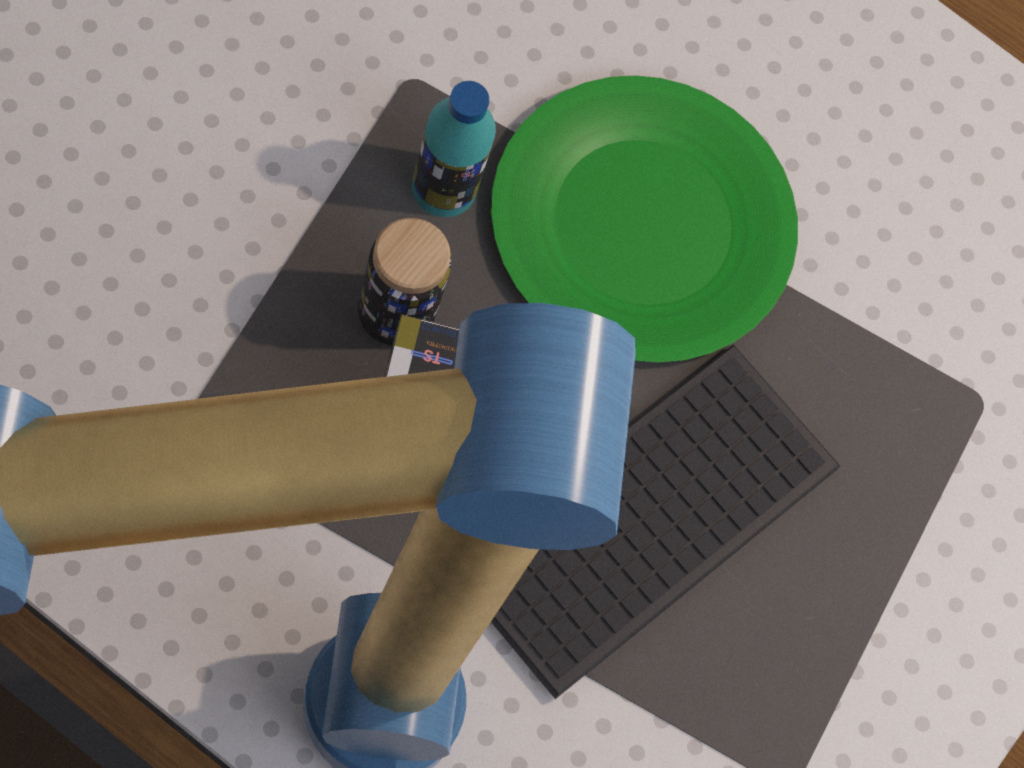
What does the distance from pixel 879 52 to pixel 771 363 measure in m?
0.311

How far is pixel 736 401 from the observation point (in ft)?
6.391

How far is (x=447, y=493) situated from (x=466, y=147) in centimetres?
71.0

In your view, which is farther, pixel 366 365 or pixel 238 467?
pixel 366 365

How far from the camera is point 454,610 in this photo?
144.1 centimetres

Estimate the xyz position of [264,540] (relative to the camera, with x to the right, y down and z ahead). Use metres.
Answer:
(-0.189, 0.120, 1.872)

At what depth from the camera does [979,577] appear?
1.948 m

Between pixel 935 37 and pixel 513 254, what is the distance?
17.28 inches

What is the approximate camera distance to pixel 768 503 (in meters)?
1.922

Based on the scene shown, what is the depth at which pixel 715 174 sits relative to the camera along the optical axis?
202.8cm

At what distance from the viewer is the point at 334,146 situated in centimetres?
199.4

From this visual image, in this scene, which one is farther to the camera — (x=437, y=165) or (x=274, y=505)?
(x=437, y=165)

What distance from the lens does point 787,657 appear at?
1.899m

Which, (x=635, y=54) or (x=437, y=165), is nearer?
(x=437, y=165)

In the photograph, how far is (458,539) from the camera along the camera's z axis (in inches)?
52.38

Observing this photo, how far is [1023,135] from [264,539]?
743 millimetres

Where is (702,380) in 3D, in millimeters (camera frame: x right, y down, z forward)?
(152, -3, 1953)

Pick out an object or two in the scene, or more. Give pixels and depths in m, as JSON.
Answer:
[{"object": "plate", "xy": [647, 213], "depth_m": 2.008}, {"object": "jar", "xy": [403, 277], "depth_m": 1.826}]
